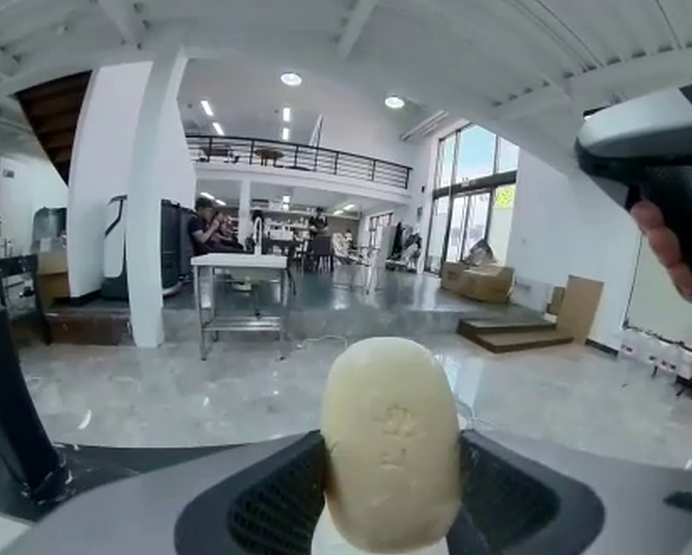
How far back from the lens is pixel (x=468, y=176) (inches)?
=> 223.5
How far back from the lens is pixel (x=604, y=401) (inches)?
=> 52.6
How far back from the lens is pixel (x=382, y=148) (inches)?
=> 290.6
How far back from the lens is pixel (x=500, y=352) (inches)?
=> 94.1
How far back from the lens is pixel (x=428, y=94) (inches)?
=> 90.0
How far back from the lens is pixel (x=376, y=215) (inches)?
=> 317.1
